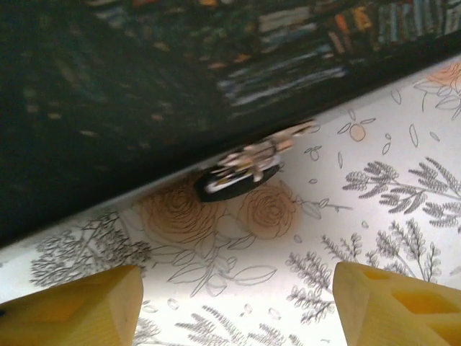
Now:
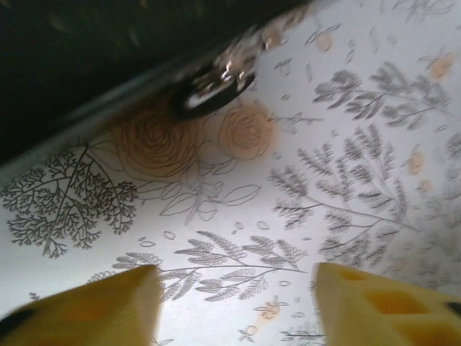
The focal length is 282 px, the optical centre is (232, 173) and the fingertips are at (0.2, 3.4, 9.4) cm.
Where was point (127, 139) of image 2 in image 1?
[152, 201]
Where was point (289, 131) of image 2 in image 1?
[314, 216]
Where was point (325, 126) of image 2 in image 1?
[355, 216]
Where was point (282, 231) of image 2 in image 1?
[295, 324]
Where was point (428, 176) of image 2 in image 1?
out of view
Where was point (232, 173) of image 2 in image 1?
[248, 250]
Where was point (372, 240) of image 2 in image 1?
out of view
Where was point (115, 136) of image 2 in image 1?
[142, 197]
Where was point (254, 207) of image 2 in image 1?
[267, 290]
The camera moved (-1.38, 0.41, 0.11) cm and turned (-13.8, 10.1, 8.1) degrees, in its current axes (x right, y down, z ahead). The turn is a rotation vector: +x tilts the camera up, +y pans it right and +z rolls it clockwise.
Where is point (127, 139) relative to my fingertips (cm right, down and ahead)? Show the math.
Match in image 1: (152, 201)
Lens distortion: small
With the camera's turn undone = (152, 201) rotated by (13.8, -10.1, -8.1) degrees = (95, 148)
Disparity in x = 95 - 127 = -32 px
Pixels from centre = 95 - 232 = -137 px
Depth = (focal length · move right - pixels from centre · move ahead) / disparity = (282 · (-1.38) - (-137) · 0.11) / (-32) = (-389.16 - (-15.07)) / (-32) = -374.09 / (-32) = 11.7 cm
Right of the camera = (x - centre x) · depth / focal length = (127 - 232) · 11.7 / 282 = -4.4 cm
Down from the camera = (y - centre y) · depth / focal length = (139 - 173) · 11.7 / 282 = -1.4 cm
Offset = (right, down, depth) - fingertips = (-4.4, -1.4, 11.7) - (0.2, 3.4, 9.4) = (-4.6, -4.8, 2.3) cm
Between the fingers? no
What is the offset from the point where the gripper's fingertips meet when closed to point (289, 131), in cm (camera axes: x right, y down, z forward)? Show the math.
Match in image 1: (314, 216)
Lens distortion: small
With the camera's turn undone = (314, 216) rotated by (13.8, -10.1, -8.1) degrees = (262, 139)
Disparity in x = 262 - 289 = -27 px
Pixels from centre = 262 - 232 = 30 px
Depth = (focal length · move right - pixels from centre · move ahead) / disparity = (282 · (-1.38) - 30 · 0.11) / (-27) = (-389.16 - 3.3) / (-27) = -392.46 / (-27) = 14.5 cm
Right of the camera = (x - centre x) · depth / focal length = (289 - 232) · 14.5 / 282 = 2.9 cm
Down from the camera = (y - centre y) · depth / focal length = (131 - 173) · 14.5 / 282 = -2.2 cm
Offset = (right, down, depth) - fingertips = (2.9, -2.2, 14.5) - (0.2, 3.4, 9.4) = (2.7, -5.6, 5.1) cm
Between the fingers? no
